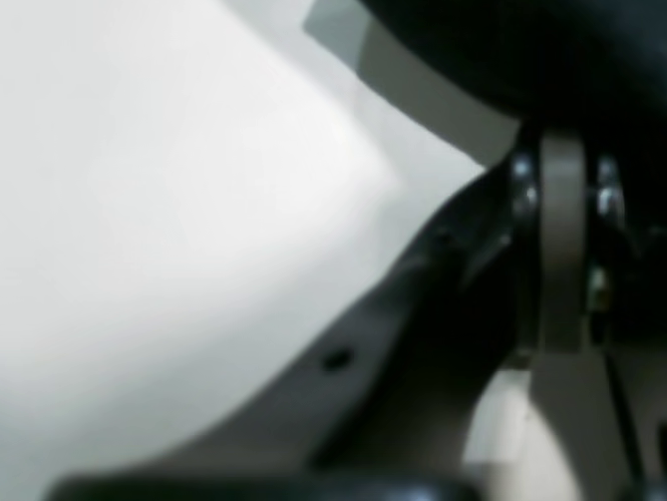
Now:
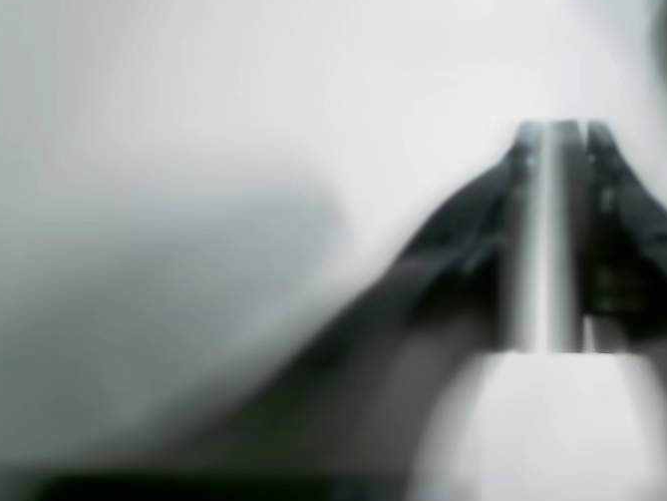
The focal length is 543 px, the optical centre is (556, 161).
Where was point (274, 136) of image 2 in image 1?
out of view
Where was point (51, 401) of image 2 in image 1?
out of view
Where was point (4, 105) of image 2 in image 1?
out of view
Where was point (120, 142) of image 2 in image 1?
out of view
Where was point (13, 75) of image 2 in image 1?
out of view
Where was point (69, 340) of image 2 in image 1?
out of view
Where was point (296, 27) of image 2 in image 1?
out of view
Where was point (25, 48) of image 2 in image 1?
out of view
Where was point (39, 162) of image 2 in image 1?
out of view
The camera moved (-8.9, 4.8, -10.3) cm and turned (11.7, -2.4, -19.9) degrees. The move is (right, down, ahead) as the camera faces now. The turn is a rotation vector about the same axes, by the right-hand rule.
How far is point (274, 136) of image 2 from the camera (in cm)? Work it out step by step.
Match in image 1: out of view, so can't triangulate
Estimated depth ≈ 18.0 cm
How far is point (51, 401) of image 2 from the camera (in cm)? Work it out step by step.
Match in image 1: out of view, so can't triangulate
Estimated depth ≈ 14.9 cm
